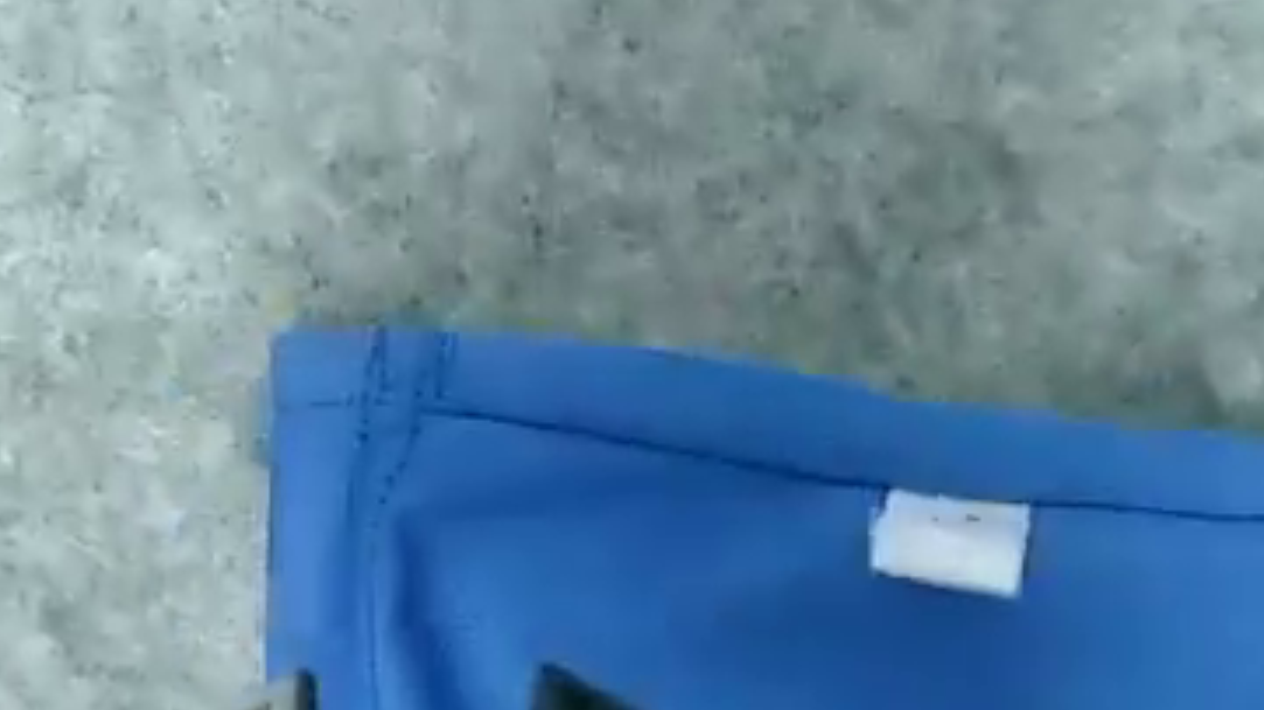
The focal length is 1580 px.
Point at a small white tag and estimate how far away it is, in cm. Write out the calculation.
Position in the image: (950, 543)
Opposite edges: (868, 533), (1025, 552)
Size in pixels = sqrt((1025 - 868)**2 + (552 - 533)**2) = 158 px
Real size ~ 1.5 cm
Distance from the camera = focal length * real size / size in pixels = 1580 * 1.5 / 158 = 15.0 cm
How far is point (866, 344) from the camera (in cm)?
17.1
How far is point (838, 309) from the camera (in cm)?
17.1
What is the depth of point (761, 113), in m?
0.171
